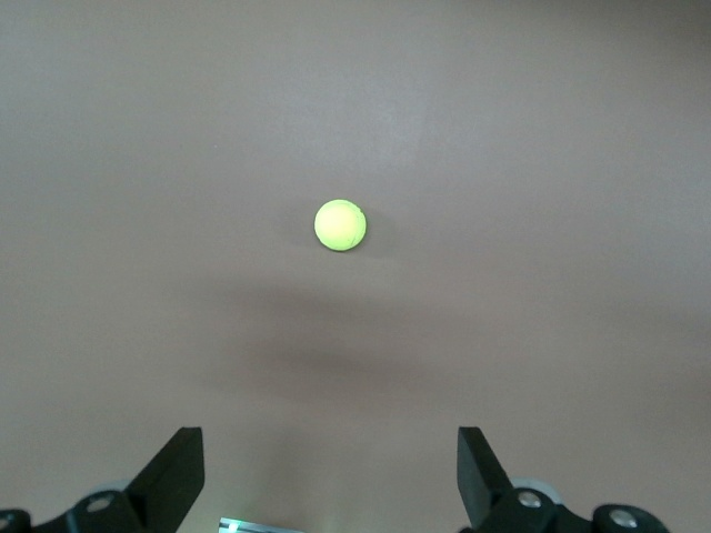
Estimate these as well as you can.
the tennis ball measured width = 6.6 centimetres
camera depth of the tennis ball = 54.7 centimetres
